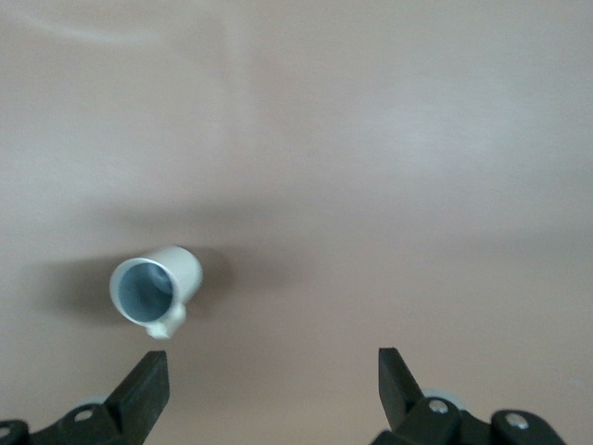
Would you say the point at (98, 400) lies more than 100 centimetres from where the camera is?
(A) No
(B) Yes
A
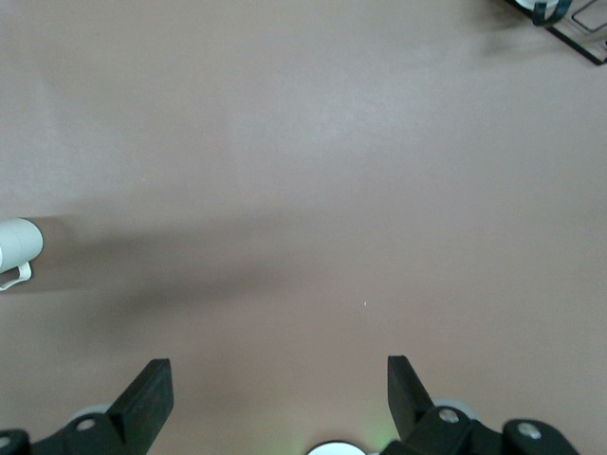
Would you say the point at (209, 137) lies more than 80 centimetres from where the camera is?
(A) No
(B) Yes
A
